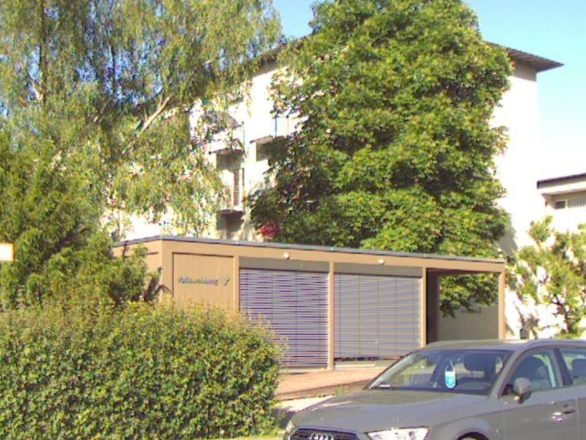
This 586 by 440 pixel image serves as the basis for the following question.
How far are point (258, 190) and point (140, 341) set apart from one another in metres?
21.1

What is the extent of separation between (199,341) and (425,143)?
18.9 m

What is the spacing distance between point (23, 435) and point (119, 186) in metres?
13.0

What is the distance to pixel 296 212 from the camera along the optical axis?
30.5 m

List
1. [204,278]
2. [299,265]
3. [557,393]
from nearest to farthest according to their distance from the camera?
[557,393], [204,278], [299,265]

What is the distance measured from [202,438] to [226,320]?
1875 mm

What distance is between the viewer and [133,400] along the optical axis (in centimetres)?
1069

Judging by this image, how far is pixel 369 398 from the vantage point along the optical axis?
24.9 ft

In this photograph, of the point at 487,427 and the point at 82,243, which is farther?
the point at 82,243

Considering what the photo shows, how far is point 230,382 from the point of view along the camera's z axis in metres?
11.7

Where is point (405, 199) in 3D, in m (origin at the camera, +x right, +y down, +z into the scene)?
(3.43, -0.59, 29.20)

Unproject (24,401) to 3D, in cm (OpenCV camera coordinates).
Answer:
(-311, 201, 974)

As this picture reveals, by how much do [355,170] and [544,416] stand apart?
21545 millimetres

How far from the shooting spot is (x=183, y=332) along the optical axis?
1137cm

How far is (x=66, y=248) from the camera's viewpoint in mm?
17114

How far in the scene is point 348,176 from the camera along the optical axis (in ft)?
99.0

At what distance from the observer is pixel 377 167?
2980 centimetres

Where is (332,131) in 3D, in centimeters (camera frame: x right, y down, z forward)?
(124, -296, 3228)

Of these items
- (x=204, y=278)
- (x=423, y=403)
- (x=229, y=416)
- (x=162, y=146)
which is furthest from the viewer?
(x=162, y=146)

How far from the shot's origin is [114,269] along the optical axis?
55.2ft

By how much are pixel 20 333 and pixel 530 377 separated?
18.0 feet

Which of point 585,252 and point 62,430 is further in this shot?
point 585,252

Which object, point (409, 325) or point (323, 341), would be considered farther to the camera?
point (409, 325)
